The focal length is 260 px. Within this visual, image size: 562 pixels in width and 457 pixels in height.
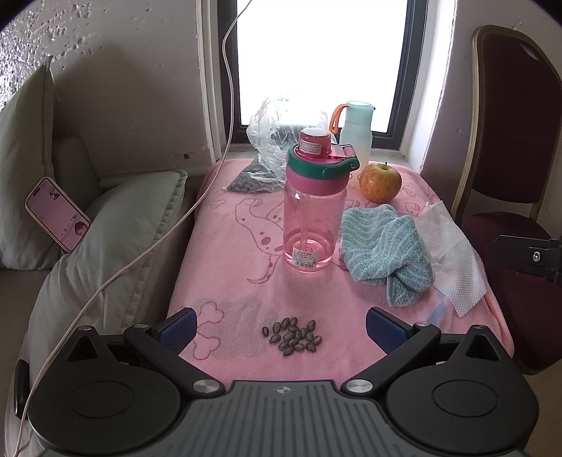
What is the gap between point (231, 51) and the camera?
1.545 ft

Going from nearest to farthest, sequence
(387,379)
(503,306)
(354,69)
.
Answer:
(387,379), (503,306), (354,69)

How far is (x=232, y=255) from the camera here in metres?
0.373

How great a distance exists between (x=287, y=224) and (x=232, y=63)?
45.5 cm

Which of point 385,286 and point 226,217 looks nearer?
point 385,286

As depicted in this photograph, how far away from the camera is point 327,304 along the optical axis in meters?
0.319

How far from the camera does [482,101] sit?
362 millimetres

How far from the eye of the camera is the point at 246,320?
0.989 ft

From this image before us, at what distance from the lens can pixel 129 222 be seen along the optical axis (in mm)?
375

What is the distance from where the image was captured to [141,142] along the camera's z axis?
0.506m

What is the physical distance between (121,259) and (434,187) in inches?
27.66

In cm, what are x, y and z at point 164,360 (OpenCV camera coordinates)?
(-3.7, 3.5, 6.9)

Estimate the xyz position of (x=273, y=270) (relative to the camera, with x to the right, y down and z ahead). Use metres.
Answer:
(-0.015, 0.033, 0.356)

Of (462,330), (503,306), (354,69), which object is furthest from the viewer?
(354,69)

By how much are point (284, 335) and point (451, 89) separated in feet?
1.961

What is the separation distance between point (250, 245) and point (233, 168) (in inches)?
9.46

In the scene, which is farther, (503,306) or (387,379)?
(503,306)

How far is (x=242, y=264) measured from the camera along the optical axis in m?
0.362

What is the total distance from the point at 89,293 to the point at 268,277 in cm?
25.9

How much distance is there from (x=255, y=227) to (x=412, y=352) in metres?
0.357

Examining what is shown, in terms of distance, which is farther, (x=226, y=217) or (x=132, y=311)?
(x=226, y=217)

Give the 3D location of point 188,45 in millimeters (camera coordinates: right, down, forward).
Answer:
(-184, -384, 363)

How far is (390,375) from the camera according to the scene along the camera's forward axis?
6.3 cm
